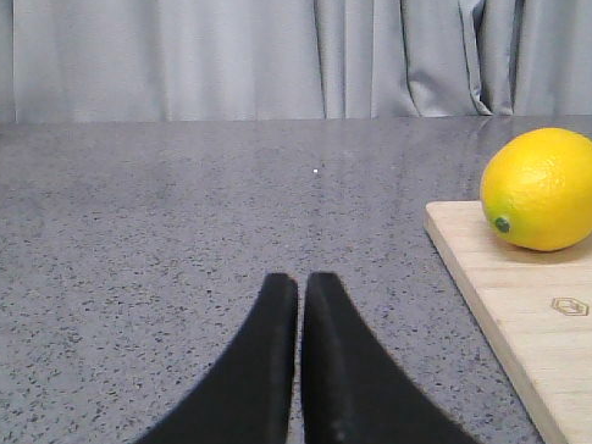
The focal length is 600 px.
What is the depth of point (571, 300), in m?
0.30
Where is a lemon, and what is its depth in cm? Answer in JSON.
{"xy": [546, 188], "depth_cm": 32.5}
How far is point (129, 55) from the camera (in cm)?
72.2
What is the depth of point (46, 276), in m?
0.37
